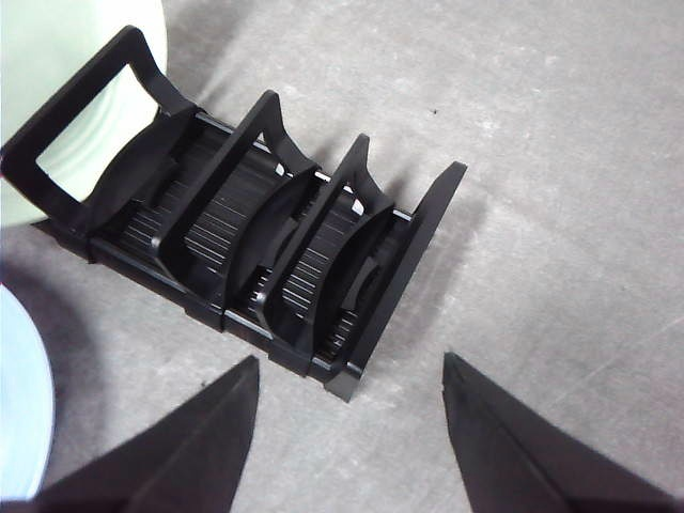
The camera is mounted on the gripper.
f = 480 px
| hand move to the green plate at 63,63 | Left by 190 mm, up by 75 mm and forward by 239 mm |
